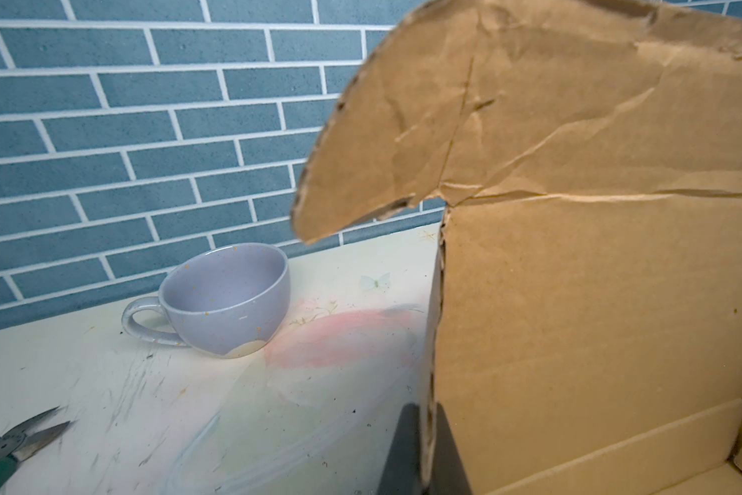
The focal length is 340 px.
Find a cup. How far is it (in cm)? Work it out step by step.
Pixel: (221, 279)
Edges: (205, 252), (205, 352)
Size in pixels = 352 - 252 = 100 px
Real size ≈ 11.2 cm
Distance from the camera = focal length · real size / size in pixels = 340 · 11.2 / 100 = 38.1 cm
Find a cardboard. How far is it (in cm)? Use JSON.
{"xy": [664, 158], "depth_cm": 10.5}
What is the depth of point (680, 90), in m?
0.089
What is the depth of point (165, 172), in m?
0.443
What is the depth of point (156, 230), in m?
0.464
